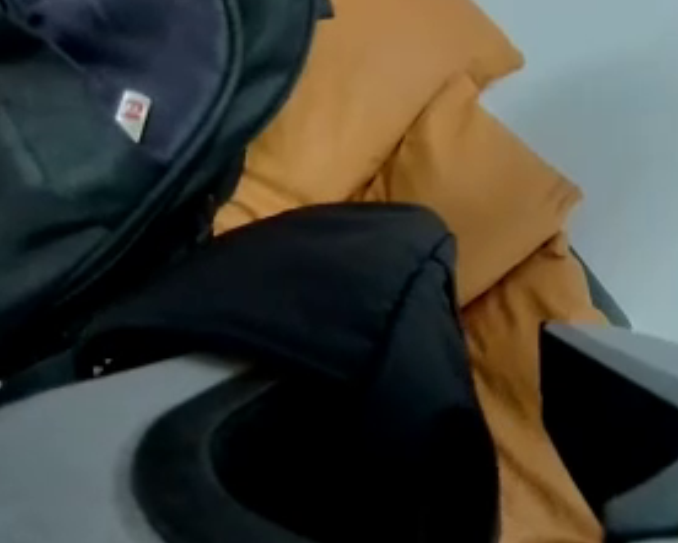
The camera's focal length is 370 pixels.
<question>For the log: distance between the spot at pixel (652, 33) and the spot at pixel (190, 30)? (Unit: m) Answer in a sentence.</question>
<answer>My estimate is 0.519 m.</answer>
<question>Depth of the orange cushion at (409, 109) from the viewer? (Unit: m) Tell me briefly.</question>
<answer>Around 0.328 m.</answer>
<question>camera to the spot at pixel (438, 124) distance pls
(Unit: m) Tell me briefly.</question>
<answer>Approximately 0.321 m.</answer>
